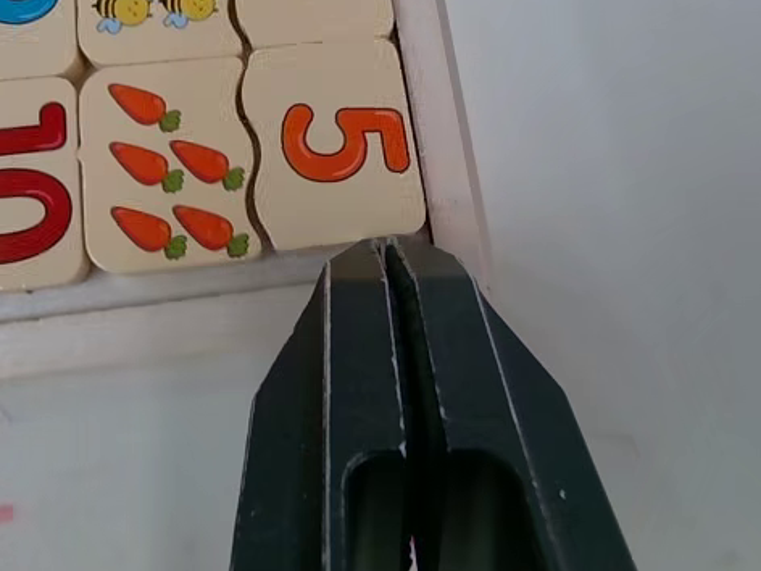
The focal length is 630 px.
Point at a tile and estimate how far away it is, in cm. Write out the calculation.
Pixel: (324, 104)
Endpoints: (261, 153), (409, 130)
Apparent size = √((409 - 261)² + (153 - 130)²) = 150 px
Physical size ≈ 2.6 cm
Distance = focal length × physical size / apparent size = 630 × 2.6 / 150 = 10.9 cm
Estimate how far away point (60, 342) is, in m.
0.100
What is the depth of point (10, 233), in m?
0.100
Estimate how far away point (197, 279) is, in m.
0.103
